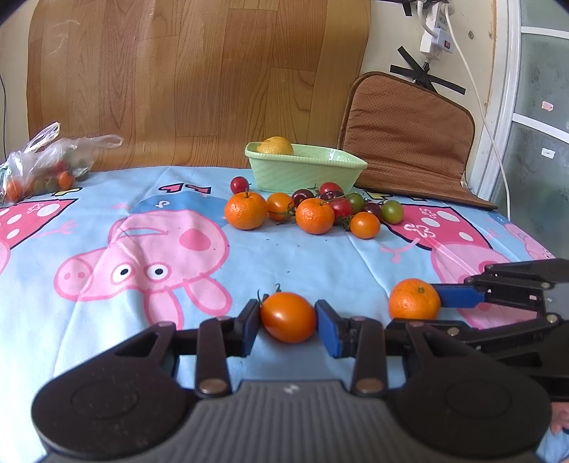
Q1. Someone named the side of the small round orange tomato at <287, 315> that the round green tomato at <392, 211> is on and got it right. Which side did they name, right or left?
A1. right

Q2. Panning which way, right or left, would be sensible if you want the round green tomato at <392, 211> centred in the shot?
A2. right

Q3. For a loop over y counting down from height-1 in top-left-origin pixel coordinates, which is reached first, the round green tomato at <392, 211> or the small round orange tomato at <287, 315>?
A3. the small round orange tomato

